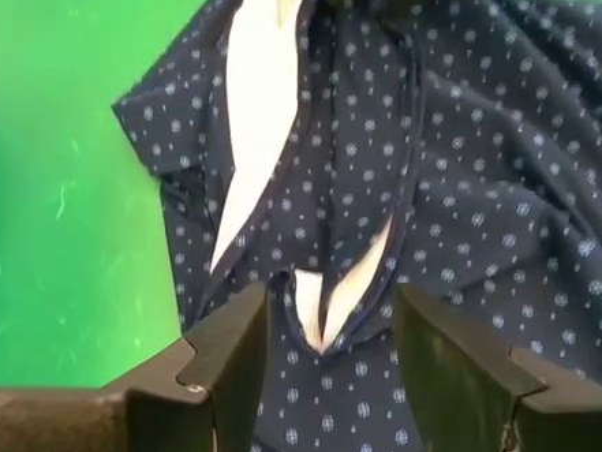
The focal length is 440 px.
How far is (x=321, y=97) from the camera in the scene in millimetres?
243

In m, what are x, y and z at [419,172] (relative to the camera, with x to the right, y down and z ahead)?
(0.060, -0.027, 0.228)

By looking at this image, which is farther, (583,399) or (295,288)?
(295,288)

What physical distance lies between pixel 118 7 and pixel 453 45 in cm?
21.4

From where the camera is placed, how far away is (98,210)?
24.5cm

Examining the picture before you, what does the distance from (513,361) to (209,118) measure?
19.7 cm

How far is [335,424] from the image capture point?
20.4 cm

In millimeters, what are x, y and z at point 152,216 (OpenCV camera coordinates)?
(-84, -5, 244)

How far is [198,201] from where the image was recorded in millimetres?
238

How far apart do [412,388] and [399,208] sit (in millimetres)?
136

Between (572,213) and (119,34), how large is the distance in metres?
0.28

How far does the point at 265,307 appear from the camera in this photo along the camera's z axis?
93mm

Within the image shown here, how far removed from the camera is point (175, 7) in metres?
0.28

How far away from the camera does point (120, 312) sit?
22.9 cm

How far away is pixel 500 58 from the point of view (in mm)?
244

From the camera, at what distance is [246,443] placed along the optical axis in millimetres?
82

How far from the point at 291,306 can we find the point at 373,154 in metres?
0.09

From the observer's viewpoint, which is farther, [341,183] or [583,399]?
[341,183]

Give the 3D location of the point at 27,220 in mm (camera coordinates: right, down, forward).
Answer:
(-156, -3, 243)

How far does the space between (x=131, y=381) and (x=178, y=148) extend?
190 mm
